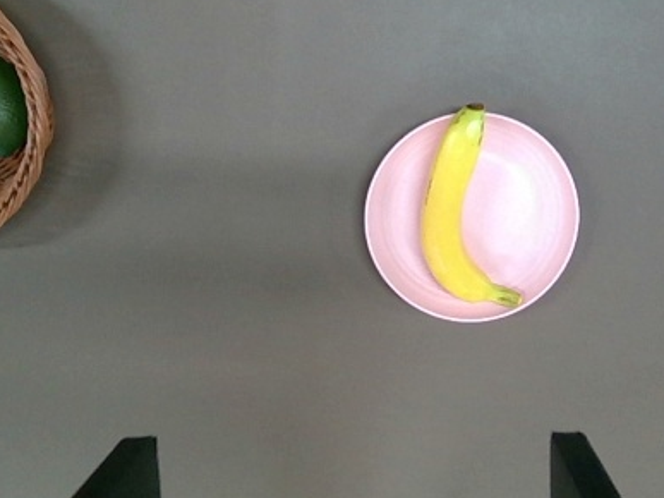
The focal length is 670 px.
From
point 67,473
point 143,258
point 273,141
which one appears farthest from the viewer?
point 67,473

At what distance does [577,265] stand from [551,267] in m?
0.035

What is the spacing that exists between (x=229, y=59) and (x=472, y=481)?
48.5cm

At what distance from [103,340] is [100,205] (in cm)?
13.8

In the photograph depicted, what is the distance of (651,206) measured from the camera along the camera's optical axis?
59.9 centimetres

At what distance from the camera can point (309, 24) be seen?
59.3cm

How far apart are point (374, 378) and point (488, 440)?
133 millimetres

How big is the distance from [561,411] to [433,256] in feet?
0.713

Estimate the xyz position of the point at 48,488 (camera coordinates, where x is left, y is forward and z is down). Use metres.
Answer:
(0.295, 0.744, 0.250)

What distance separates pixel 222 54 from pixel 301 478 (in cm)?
43.2

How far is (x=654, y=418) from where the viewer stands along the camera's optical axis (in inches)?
25.65

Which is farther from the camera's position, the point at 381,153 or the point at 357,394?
the point at 357,394

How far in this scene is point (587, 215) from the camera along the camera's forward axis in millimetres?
608

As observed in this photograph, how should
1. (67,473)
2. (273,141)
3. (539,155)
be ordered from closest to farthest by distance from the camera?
(539,155)
(273,141)
(67,473)

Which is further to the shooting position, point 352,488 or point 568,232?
point 352,488

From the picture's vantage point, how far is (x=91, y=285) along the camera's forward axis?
0.680m

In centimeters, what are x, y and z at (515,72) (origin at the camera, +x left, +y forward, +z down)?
(-16.7, 58.3, -16.0)

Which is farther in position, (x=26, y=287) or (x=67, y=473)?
(x=67, y=473)

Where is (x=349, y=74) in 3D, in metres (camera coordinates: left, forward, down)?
(-0.016, 0.601, -0.160)

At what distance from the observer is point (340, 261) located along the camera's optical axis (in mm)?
647

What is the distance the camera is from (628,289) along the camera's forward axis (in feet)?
2.039

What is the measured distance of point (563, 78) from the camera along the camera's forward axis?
1.900 feet

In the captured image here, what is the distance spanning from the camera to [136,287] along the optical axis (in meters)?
0.676
